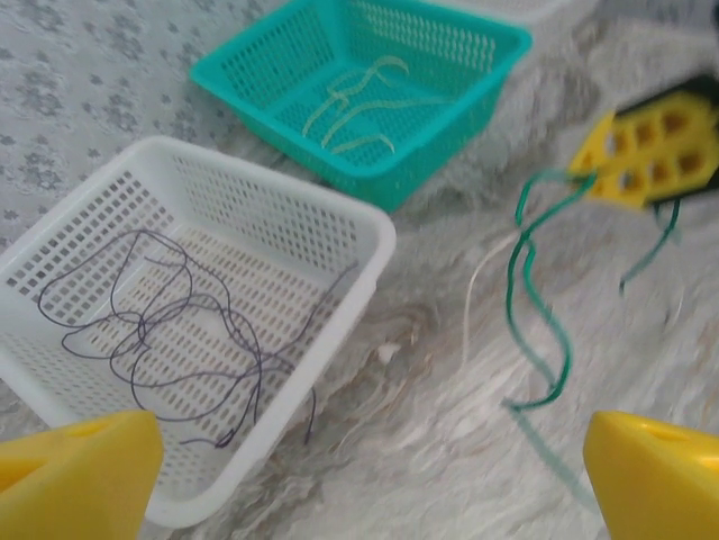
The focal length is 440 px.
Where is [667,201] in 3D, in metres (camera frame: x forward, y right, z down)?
(0.200, 0.139, -0.031)

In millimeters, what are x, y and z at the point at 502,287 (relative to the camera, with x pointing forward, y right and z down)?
(416, 130, 16)

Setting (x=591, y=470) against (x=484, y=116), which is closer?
(x=591, y=470)

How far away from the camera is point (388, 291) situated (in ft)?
1.438

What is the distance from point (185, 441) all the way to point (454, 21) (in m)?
0.523

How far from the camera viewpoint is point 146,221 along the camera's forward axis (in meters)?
0.512

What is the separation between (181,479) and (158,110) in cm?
47.6

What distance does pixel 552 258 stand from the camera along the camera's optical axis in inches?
16.64

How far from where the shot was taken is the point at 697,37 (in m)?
0.554

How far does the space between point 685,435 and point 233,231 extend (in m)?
0.483

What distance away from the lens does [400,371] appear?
0.391 metres

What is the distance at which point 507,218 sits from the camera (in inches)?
18.06

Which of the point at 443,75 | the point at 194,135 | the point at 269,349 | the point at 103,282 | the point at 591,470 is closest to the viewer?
the point at 591,470

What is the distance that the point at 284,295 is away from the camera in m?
0.453

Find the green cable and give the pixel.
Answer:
(528,293)

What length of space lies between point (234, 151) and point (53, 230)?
25.3cm

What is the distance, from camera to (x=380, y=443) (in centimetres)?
36.0

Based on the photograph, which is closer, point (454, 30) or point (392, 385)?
point (392, 385)
